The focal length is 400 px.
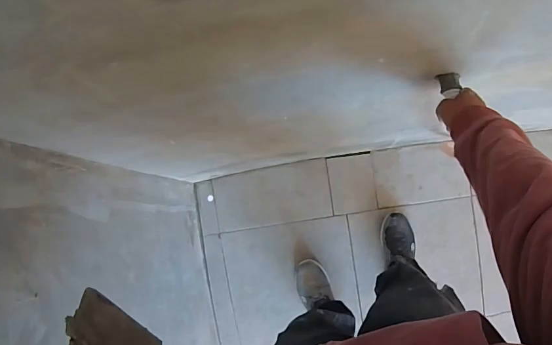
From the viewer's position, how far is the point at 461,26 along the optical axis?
1.248 ft

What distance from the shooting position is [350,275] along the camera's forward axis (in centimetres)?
117.6

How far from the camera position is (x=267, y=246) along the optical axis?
124.2 cm

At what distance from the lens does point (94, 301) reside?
1.144ft

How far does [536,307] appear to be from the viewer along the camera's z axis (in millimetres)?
198

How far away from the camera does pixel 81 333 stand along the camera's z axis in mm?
303

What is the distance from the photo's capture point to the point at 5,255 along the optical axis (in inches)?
17.72

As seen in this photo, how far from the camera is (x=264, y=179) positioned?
1256mm

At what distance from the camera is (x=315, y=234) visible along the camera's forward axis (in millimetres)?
1229
